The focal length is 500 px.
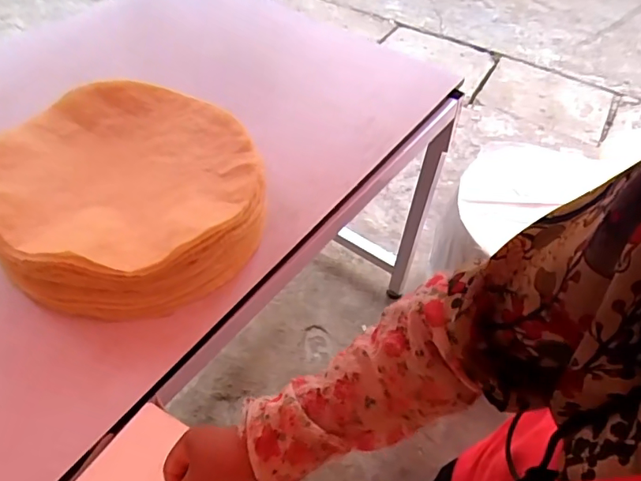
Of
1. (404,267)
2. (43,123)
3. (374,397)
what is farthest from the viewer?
(404,267)

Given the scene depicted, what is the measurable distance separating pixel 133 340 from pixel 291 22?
38.15 inches

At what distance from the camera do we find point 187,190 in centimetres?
71.8

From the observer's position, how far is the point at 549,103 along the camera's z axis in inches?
89.23

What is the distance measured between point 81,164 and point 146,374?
335 millimetres

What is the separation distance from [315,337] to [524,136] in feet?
4.496

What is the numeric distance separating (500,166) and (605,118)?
1.431 m

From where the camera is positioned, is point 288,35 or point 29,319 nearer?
point 29,319

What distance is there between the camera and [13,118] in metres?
0.936

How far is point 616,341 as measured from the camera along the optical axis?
24.4 cm

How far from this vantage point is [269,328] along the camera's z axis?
146.9cm

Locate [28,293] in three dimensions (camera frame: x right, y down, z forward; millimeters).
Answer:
(-372, 69, 648)

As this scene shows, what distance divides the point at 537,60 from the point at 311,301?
1877mm

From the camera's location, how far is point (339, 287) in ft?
5.225

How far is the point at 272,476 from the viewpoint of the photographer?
0.417 meters

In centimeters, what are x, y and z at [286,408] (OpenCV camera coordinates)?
(-2.9, 14.2, 41.4)

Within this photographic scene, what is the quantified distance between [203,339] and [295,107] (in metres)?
0.940

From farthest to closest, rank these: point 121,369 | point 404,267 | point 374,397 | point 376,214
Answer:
point 376,214
point 404,267
point 121,369
point 374,397

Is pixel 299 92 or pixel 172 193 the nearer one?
pixel 172 193

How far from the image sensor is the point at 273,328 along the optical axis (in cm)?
147.2

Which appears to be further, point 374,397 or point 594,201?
point 374,397

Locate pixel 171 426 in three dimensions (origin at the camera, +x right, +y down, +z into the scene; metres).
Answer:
(-0.167, 0.210, 0.557)

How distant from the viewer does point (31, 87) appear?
1.016 meters
